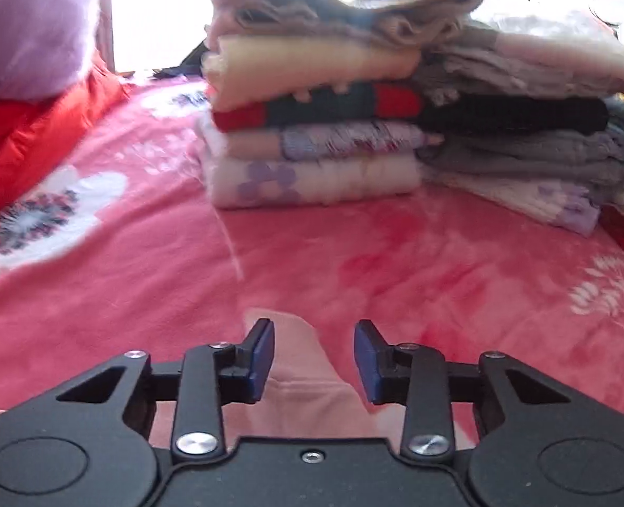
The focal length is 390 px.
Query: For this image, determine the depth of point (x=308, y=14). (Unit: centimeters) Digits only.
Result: 24.0
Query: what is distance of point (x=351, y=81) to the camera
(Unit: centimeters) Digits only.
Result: 29.7
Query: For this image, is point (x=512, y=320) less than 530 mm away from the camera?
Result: Yes.
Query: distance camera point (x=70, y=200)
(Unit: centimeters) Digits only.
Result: 34.1
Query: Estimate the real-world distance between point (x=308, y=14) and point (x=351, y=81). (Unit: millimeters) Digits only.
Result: 73
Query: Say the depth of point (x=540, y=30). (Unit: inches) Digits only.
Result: 10.7
